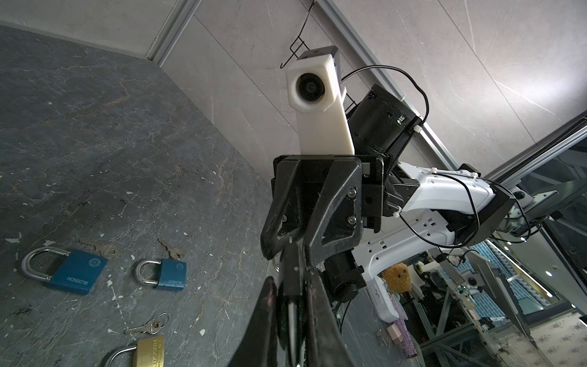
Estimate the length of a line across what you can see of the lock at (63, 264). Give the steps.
Physical span ≈ 3.8 cm
Edge pixels: (58, 288), (67, 251)
Span in pixels = √((67 - 58)² + (288 - 251)²) = 38 px
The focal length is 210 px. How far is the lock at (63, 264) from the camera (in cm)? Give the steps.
Depth = focal length × physical span / span in pixels = 210 × 3.8 / 38 = 21.0 cm
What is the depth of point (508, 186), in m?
0.626
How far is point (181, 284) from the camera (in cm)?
28.6
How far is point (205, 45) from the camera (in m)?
0.665
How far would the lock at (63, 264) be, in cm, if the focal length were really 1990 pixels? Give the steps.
Depth = focal length × physical span / span in pixels = 1990 × 3.8 / 38 = 199.0 cm
